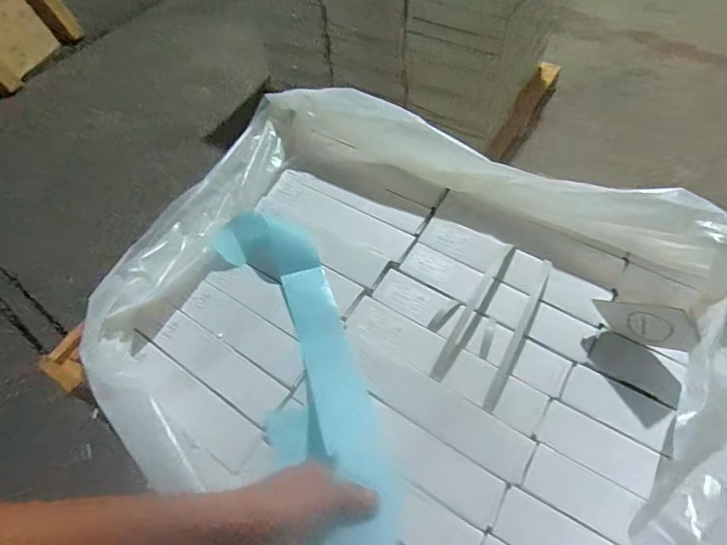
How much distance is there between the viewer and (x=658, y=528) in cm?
54.1

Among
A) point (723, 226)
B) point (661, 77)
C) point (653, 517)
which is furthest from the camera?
point (661, 77)

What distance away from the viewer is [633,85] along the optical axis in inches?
92.34

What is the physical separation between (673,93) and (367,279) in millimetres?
2204

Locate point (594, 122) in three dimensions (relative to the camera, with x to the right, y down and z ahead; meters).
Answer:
(1.177, -0.762, 2.483)

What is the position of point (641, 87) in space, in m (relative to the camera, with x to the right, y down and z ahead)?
(1.327, -0.886, 2.334)

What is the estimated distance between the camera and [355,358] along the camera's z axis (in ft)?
2.41

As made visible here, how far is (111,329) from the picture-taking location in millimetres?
722

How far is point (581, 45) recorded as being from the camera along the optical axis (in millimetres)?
2338

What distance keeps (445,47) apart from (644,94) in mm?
1284

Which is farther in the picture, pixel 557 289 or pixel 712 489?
pixel 557 289

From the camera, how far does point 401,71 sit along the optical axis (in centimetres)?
176.1

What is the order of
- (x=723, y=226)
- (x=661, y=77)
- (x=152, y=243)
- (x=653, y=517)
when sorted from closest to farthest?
(x=653, y=517) < (x=723, y=226) < (x=152, y=243) < (x=661, y=77)

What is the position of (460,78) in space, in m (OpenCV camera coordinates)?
(0.334, -0.670, 1.687)

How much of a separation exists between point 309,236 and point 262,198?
13.4 centimetres

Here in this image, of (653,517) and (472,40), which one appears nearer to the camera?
(653,517)

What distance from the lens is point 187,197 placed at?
892 mm

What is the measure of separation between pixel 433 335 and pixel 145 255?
49.3 centimetres

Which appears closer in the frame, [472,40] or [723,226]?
[723,226]

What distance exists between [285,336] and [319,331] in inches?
2.14

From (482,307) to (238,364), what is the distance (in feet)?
1.29

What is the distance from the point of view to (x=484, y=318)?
762 millimetres

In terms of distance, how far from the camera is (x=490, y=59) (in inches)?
62.83
